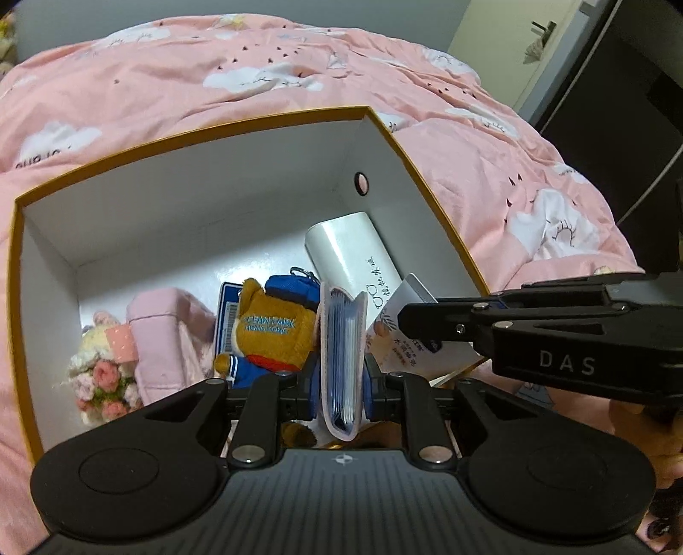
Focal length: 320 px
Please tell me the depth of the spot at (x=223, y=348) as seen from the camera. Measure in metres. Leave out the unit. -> 0.206
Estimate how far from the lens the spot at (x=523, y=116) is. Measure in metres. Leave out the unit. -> 1.679
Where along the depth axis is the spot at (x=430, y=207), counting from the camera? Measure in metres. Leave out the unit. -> 0.218
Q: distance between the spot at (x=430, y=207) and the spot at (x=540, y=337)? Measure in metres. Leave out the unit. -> 0.150
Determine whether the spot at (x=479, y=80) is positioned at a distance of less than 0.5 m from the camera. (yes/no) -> no
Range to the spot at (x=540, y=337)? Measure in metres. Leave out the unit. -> 0.087
